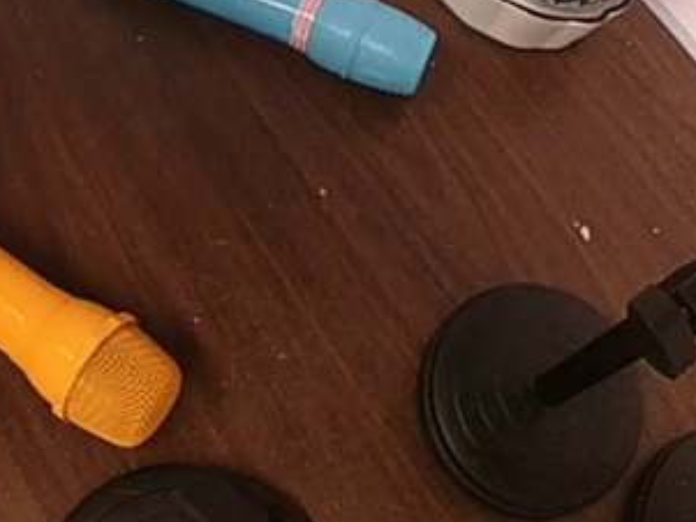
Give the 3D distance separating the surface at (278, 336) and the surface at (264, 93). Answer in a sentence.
It's about 13.2 cm.
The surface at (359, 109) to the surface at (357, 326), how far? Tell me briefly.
Approximately 12.1 cm.
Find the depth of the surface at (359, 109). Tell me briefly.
40.9 cm or so.
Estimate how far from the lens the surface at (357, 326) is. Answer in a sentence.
That's 35.8 cm.
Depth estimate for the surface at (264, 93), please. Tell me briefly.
Around 40.1 cm.
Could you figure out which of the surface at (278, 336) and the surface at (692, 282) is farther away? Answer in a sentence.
The surface at (278, 336) is the more distant one.
